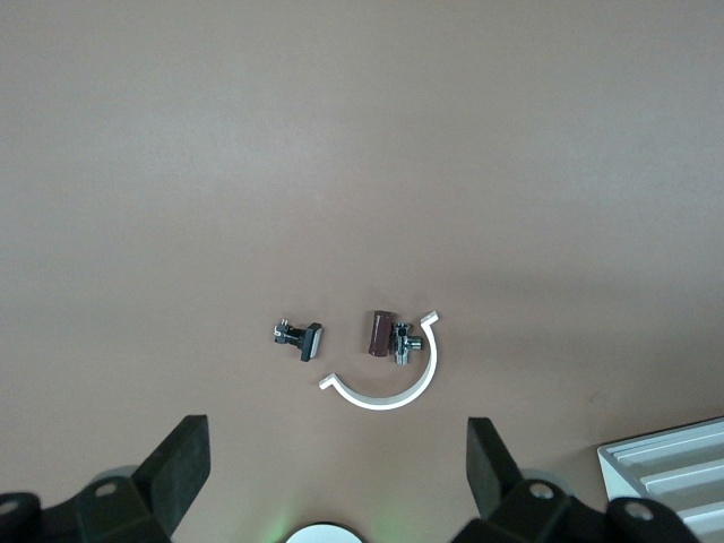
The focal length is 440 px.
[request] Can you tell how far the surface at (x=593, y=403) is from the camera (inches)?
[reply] 25.5 in
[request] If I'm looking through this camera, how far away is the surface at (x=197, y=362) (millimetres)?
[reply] 656 mm
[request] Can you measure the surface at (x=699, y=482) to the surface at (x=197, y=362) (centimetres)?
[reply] 70.5 cm
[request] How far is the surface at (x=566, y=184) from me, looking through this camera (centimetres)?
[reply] 59.7 cm
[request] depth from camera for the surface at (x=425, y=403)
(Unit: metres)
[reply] 0.655 m
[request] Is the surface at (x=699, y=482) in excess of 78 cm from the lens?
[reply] nope
